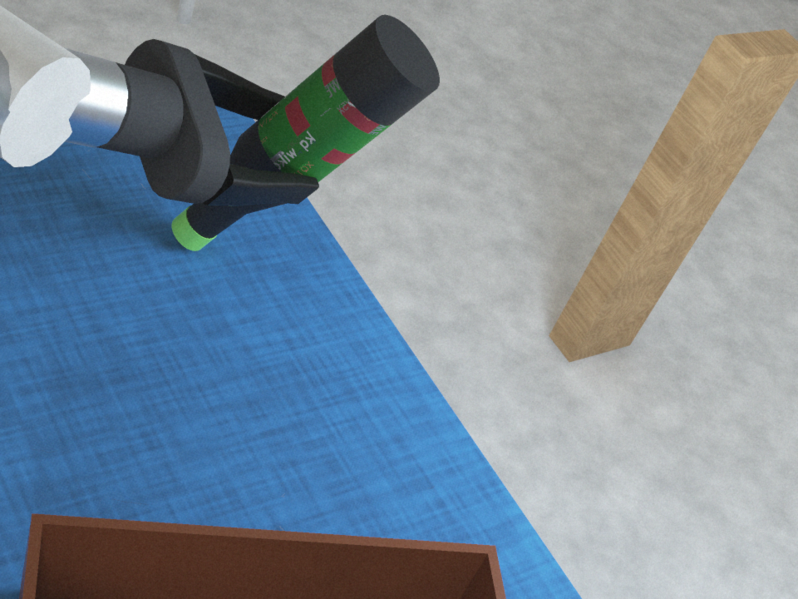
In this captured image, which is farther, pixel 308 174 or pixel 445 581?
pixel 308 174

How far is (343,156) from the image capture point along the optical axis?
0.83 meters

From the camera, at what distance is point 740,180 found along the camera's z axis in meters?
2.58

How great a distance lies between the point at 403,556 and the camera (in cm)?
69.3

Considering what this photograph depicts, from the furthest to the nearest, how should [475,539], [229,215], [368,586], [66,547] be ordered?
[229,215], [475,539], [368,586], [66,547]

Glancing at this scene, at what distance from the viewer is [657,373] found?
2.06 m

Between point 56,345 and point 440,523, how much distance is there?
0.922 ft

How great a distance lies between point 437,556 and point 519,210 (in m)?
1.61

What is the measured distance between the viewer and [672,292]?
223.2 cm

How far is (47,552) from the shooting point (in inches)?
25.57

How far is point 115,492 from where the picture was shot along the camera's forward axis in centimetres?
74.6

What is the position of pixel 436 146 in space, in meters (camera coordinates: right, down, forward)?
(0.073, -0.293, 2.334)

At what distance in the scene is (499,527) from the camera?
32.08 inches

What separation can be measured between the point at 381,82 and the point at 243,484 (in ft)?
0.89

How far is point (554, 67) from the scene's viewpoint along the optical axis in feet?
8.77

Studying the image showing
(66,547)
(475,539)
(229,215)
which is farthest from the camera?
(229,215)

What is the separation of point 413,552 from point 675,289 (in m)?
1.64

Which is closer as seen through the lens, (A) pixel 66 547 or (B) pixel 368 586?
(A) pixel 66 547

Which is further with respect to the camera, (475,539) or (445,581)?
(475,539)

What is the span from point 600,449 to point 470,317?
0.31 meters

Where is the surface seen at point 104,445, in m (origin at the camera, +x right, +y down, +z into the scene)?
(-0.186, 0.092, 0.767)

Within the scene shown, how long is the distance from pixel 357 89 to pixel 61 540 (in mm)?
335

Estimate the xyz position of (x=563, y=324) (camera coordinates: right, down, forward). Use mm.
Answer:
(271, 42, 2005)
